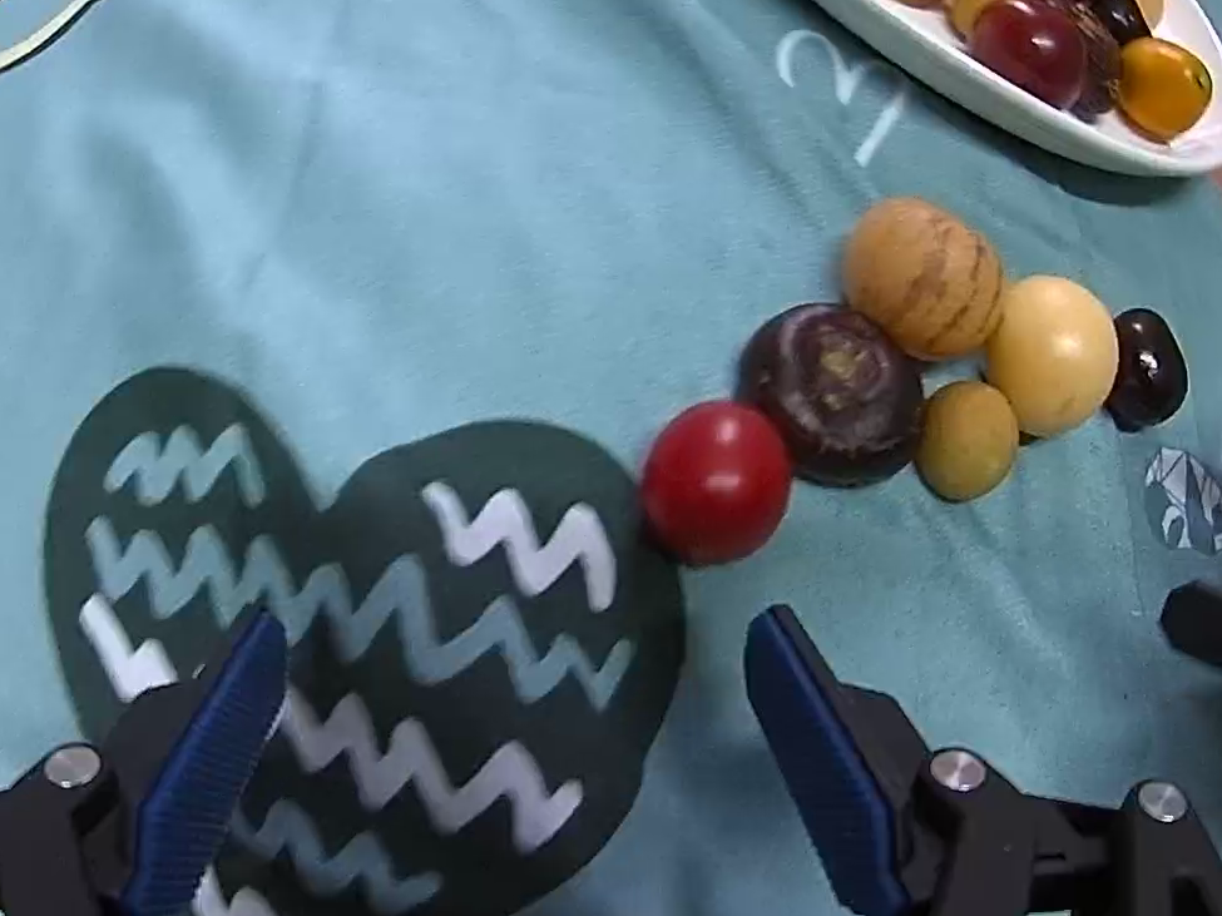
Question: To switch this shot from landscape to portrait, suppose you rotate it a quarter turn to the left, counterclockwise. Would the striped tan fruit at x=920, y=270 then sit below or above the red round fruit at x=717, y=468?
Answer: above

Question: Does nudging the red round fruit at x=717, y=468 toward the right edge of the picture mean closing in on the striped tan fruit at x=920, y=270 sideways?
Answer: yes

